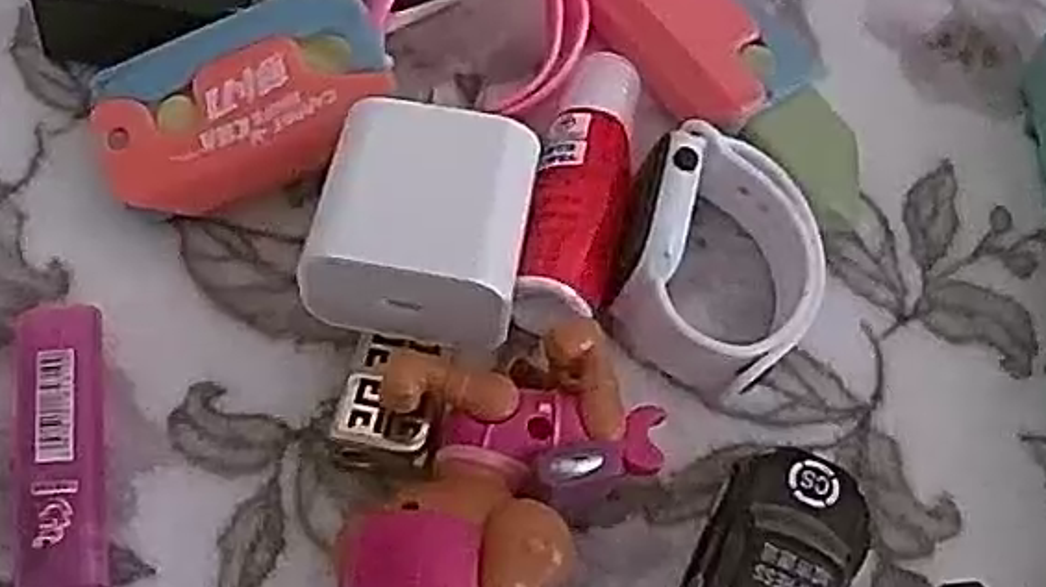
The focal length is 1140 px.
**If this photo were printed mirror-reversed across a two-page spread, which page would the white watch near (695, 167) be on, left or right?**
left

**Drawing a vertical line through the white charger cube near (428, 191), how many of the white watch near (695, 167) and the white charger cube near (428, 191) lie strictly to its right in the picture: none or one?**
one

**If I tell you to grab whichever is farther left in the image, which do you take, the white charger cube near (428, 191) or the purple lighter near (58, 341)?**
the purple lighter

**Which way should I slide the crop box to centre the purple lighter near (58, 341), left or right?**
left

